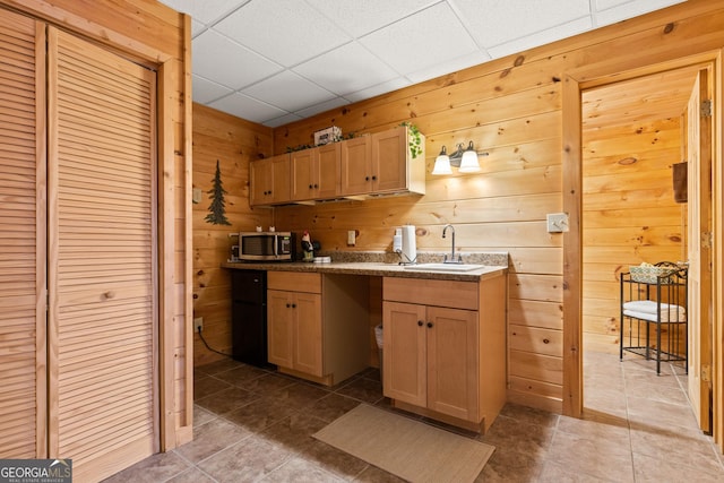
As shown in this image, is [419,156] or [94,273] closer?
[94,273]

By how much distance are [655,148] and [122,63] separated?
4367 millimetres

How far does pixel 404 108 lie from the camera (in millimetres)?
2875

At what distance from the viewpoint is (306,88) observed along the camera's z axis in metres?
2.88

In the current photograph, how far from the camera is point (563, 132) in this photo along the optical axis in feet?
7.11

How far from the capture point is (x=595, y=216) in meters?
3.57

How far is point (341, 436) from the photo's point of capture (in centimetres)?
194

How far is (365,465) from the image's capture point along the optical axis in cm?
169

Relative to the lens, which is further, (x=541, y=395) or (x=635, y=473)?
(x=541, y=395)

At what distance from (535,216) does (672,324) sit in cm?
205

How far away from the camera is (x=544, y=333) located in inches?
87.9

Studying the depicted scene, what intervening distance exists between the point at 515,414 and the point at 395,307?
104cm

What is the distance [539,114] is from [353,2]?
4.49 ft

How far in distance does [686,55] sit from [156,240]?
3.03 m

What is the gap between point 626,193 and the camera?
342cm

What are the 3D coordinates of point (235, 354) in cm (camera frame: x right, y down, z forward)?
(-121, 109, 327)

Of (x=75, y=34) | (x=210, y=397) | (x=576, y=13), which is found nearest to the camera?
(x=75, y=34)

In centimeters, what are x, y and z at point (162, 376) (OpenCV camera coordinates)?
(-107, 72, 182)

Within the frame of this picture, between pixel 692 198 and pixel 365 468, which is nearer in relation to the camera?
pixel 365 468

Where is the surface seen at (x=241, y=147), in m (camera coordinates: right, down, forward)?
(-1.27, -0.99, 3.59)

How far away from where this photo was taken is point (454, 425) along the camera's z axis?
2035 millimetres

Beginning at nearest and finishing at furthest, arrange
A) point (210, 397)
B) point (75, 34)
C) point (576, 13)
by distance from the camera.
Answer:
point (75, 34), point (576, 13), point (210, 397)

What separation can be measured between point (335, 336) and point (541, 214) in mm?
1726
